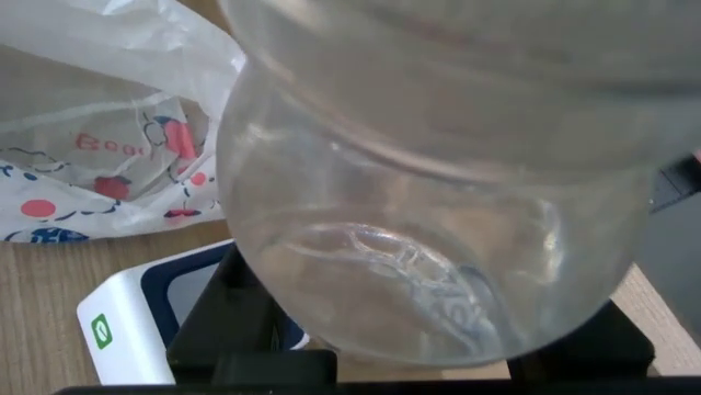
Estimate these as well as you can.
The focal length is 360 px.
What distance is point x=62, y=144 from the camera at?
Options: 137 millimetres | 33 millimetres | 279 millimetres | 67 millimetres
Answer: 279 millimetres
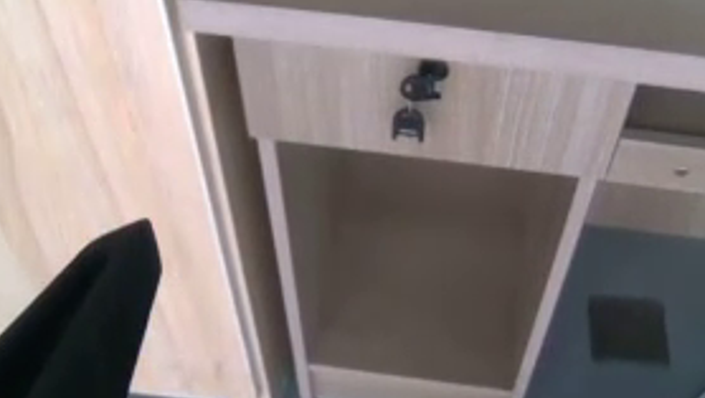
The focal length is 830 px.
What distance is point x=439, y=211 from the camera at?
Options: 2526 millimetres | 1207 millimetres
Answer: 1207 millimetres
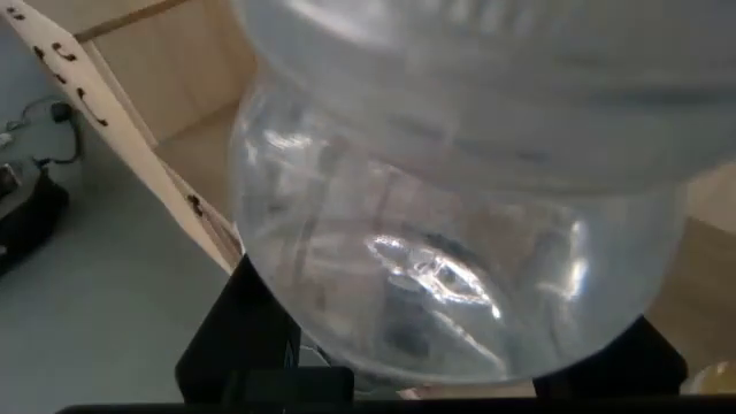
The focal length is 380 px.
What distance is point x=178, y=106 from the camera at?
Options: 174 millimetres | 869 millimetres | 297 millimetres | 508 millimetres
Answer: 869 millimetres
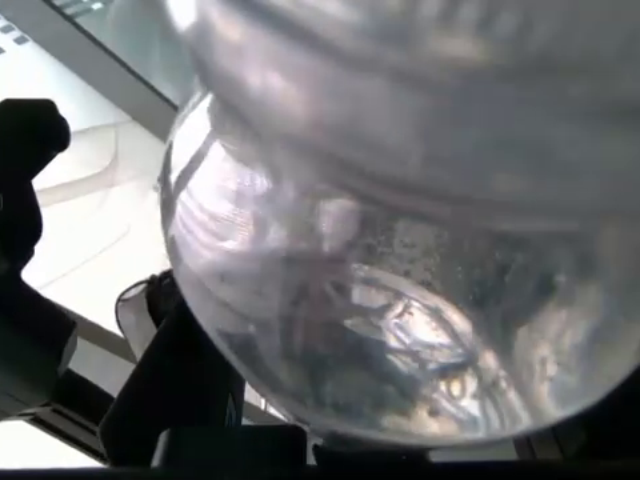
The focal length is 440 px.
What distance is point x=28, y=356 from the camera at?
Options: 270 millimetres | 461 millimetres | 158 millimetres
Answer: 270 millimetres
